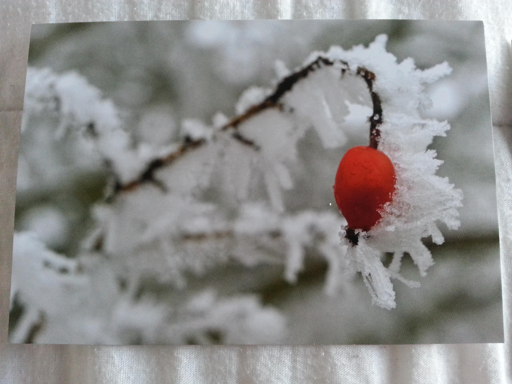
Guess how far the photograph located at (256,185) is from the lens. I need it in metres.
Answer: about 0.173 metres
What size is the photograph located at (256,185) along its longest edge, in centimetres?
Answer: about 14.8 centimetres
